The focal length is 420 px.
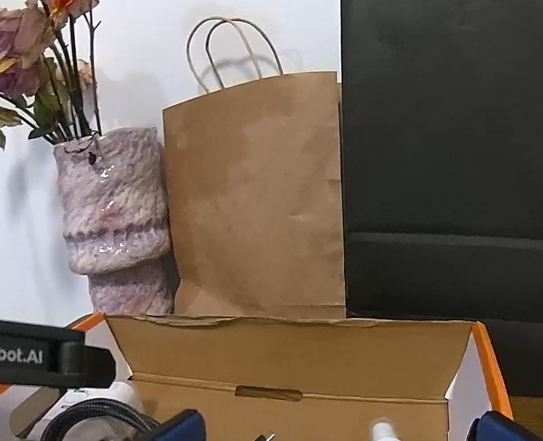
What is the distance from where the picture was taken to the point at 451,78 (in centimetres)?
26.9

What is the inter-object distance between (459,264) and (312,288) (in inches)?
5.56

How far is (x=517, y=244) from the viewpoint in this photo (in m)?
0.26

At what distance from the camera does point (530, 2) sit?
0.23 meters

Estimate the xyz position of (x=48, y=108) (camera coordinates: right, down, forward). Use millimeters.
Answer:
(-259, -140, 423)

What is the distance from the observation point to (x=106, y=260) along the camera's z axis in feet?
1.38

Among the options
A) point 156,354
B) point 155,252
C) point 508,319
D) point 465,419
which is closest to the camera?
point 465,419

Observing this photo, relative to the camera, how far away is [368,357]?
28.9 cm

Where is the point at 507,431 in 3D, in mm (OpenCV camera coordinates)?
(65, 57, 91)

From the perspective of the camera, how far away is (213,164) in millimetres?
422

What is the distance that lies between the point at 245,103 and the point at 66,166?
20.3cm

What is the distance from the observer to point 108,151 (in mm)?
414

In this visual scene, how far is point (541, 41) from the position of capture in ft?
0.77

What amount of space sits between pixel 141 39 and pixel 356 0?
1.058ft

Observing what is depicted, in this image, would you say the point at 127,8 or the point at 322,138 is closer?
the point at 322,138

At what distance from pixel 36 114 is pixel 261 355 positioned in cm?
38.7

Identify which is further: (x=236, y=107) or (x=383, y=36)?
(x=236, y=107)

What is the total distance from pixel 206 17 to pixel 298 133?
21.5cm

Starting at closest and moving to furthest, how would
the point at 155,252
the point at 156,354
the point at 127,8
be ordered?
the point at 156,354, the point at 155,252, the point at 127,8

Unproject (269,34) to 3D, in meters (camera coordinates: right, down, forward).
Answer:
(-0.010, -0.207, 0.431)

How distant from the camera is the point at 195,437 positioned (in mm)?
115

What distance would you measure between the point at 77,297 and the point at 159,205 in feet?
1.02

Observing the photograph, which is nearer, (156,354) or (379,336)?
(379,336)
